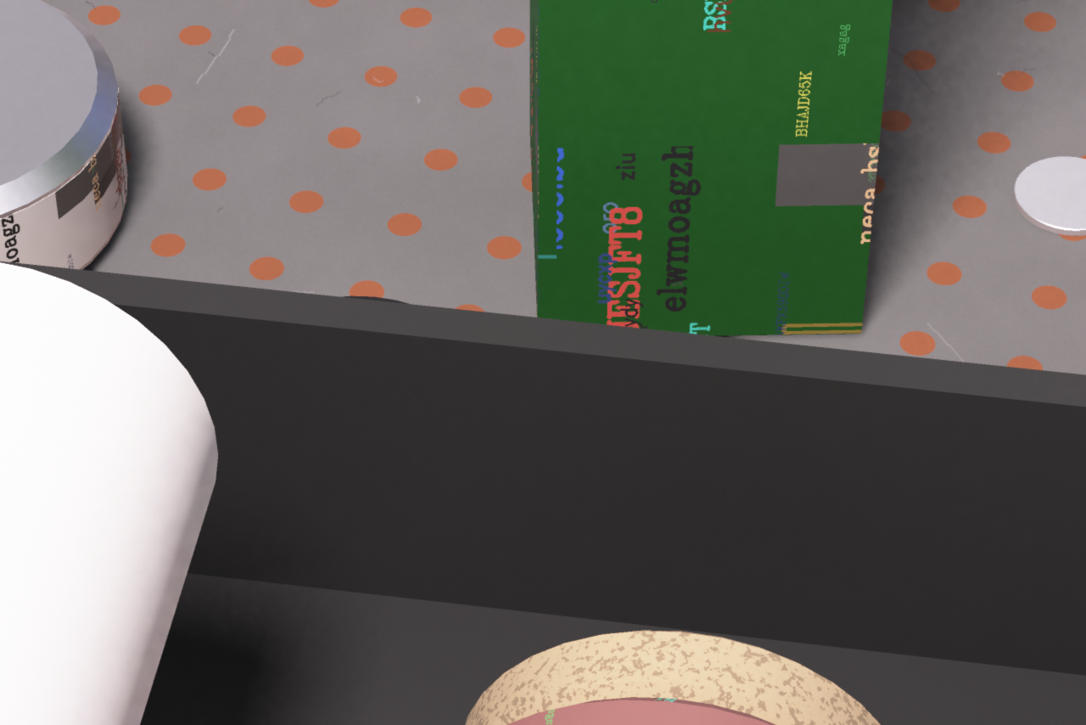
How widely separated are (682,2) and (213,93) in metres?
0.161

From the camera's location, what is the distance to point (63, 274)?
0.637 metres

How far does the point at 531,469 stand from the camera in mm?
645

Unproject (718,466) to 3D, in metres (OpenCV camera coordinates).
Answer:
(0.033, 0.019, 0.637)

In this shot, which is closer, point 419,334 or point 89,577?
point 89,577

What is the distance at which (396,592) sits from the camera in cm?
67.5

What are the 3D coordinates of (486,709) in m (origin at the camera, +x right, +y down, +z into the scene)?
(-0.009, 0.058, 0.573)

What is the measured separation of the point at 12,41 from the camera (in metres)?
0.751

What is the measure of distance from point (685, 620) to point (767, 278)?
0.090 m

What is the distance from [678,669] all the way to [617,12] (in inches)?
6.59

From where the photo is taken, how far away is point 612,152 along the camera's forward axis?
69.7 cm

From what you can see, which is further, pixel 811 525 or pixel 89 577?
pixel 811 525

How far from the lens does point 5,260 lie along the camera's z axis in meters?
0.724

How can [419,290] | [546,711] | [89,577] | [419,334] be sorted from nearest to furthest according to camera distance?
[89,577] < [546,711] < [419,334] < [419,290]

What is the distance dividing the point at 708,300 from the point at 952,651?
0.104 meters

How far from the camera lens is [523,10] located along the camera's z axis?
2.679ft

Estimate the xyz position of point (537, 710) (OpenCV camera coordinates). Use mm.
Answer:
(-1, 57, 561)

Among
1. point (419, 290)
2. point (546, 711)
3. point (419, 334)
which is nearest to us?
point (546, 711)

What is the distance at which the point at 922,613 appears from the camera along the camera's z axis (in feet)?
2.154

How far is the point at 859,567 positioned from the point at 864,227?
92 millimetres

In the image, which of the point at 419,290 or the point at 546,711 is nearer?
the point at 546,711

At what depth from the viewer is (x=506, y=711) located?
22.26 inches

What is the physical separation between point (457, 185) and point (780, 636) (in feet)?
0.505
